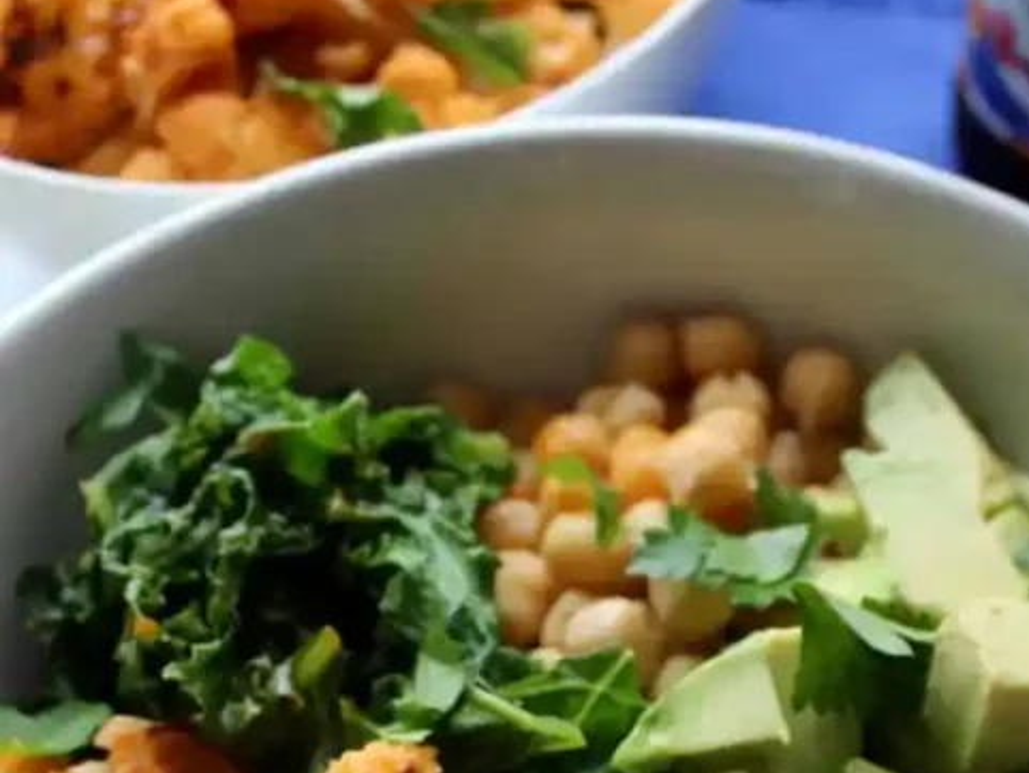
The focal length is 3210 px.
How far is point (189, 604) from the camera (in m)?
0.401
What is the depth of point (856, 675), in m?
0.392
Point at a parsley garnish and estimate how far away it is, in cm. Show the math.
Pixel: (728, 557)
Endpoints: (636, 551), (807, 564)
Size in the image = √((807 - 636)² + (564 - 551)²) = 171 px
Physical size ≈ 2.2 cm
Depth = focal length × physical size / size in the image = 3210 × 2.2 / 171 = 41.3 cm
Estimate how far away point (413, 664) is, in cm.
40.4
